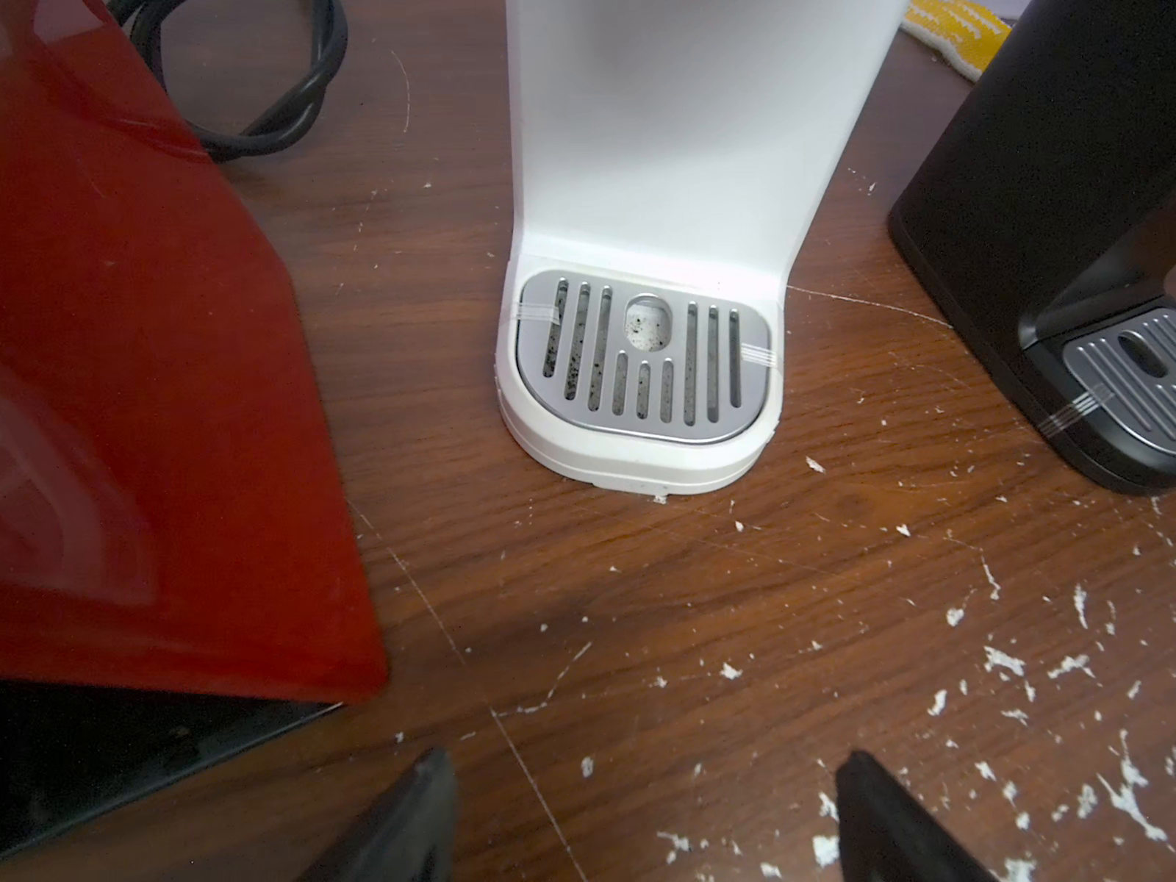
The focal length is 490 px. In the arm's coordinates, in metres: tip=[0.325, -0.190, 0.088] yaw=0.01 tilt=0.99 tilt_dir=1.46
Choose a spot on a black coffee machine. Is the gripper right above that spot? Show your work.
Black coffee machine: pixel (1143, 115)
Spot straight below the gripper: (598, 747)
Offset right in the picture ≈ 0.192 m
Offset up in the picture ≈ 0.202 m
Picture right, in the arm's axes = (cos(yaw), sin(yaw)) = (cos(0.01), sin(0.01)) = (1.000, 0.010)
Picture up, in the arm's axes = (-sin(yaw), cos(yaw)) = (-0.010, 1.000)
Move = offset right · picture right + offset up · picture up = 0.192 · (1.000, 0.010) + 0.202 · (-0.010, 1.000) = (0.190, 0.204) m
New position = tip + move = (0.325, -0.190) + (0.190, 0.204) = (0.515, 0.014) m
Distance to move = √(0.190² + 0.204²) = 0.279 m
Lined up (within 0.02 m)? 0.279 ≥ 0.02, so no
